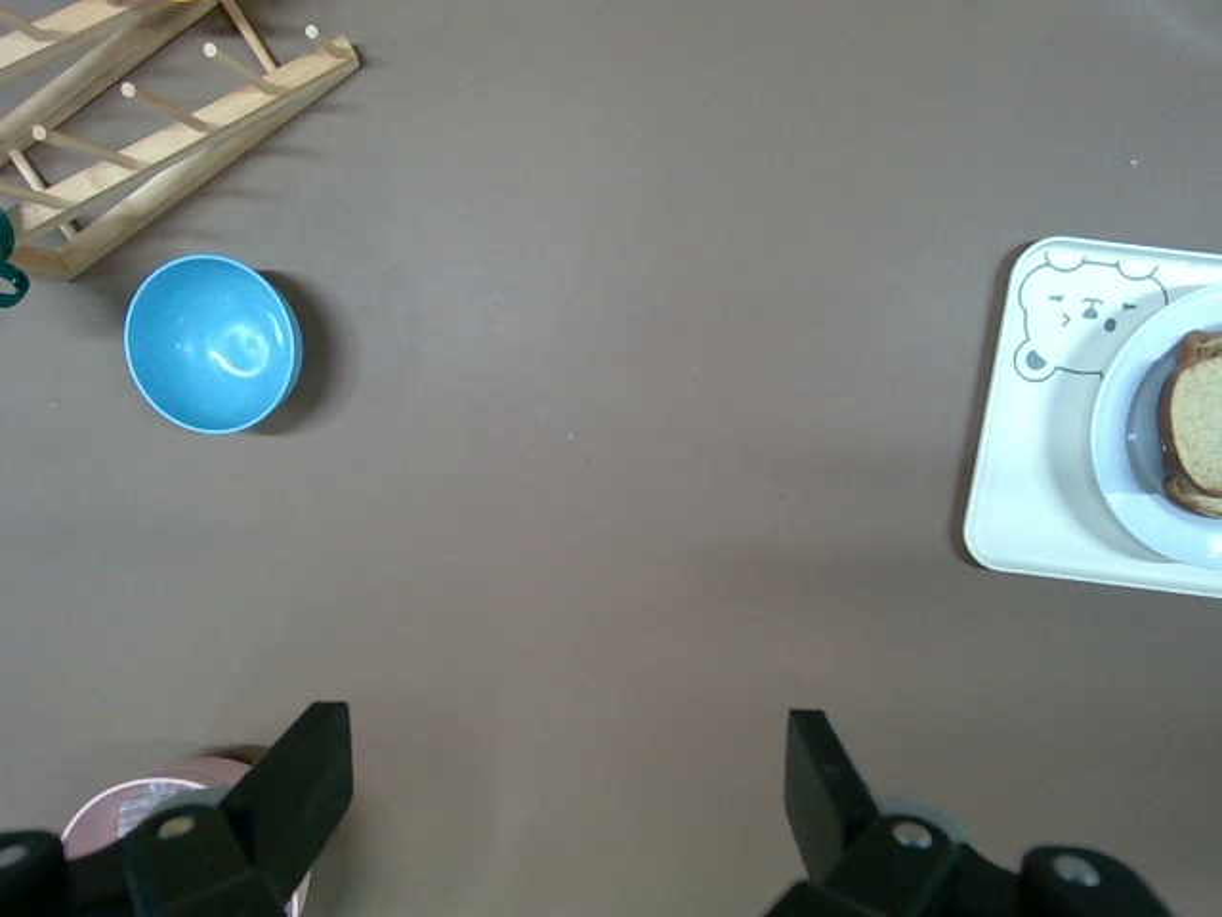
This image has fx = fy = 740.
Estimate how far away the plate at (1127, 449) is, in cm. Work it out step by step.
Real size ≈ 18.7 cm
Edges: (1156, 314), (1156, 551)
Apparent size = 551 - 314 = 237 px
Distance from the camera = focal length · real size / apparent size = 740 · 18.7 / 237 = 58.4 cm
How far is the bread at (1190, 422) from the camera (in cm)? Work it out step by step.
Real size ≈ 13.6 cm
Edges: (1190, 333), (1190, 511)
Apparent size = 511 - 333 = 178 px
Distance from the camera = focal length · real size / apparent size = 740 · 13.6 / 178 = 56.5 cm
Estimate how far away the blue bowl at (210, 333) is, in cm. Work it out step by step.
Real size ≈ 13.2 cm
Edges: (151, 403), (270, 284)
Apparent size = √((270 - 151)² + (403 - 284)²) = 168 px
Distance from the camera = focal length · real size / apparent size = 740 · 13.2 / 168 = 58.1 cm
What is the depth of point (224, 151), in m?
0.581
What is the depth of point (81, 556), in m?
0.643
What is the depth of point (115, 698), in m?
0.659
